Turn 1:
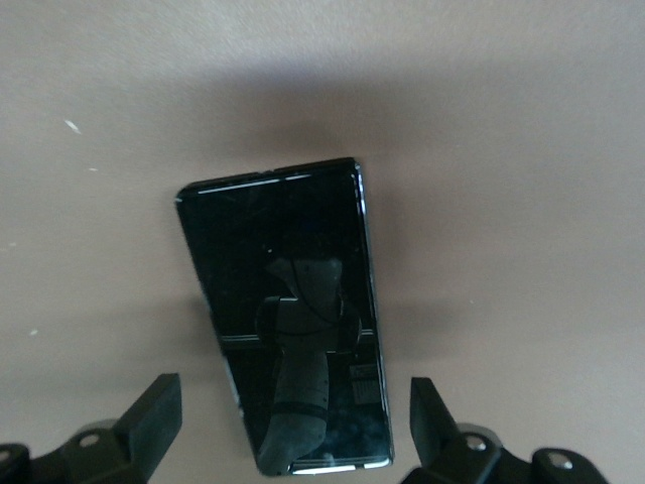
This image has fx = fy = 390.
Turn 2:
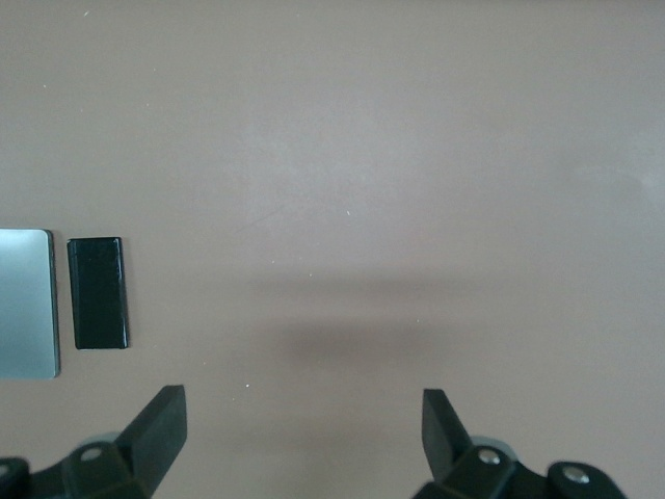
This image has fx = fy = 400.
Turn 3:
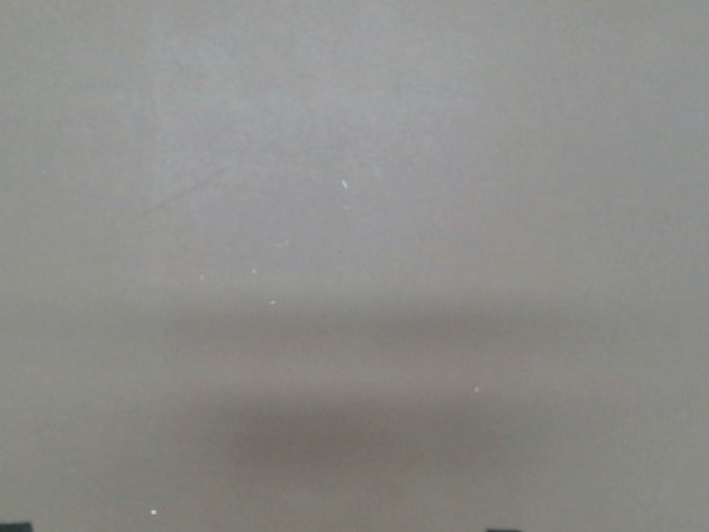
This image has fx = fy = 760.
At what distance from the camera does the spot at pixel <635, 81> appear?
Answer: 0.550 m
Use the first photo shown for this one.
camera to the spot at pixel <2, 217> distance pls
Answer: 0.155 m
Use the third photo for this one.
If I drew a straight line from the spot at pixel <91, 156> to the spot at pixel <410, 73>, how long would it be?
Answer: 0.235 m
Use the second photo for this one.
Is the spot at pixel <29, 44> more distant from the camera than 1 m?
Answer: no
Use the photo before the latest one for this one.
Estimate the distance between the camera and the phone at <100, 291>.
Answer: 0.554 m
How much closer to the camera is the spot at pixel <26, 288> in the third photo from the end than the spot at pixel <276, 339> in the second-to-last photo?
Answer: 0.398 m
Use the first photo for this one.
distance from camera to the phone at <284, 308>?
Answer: 0.164 m
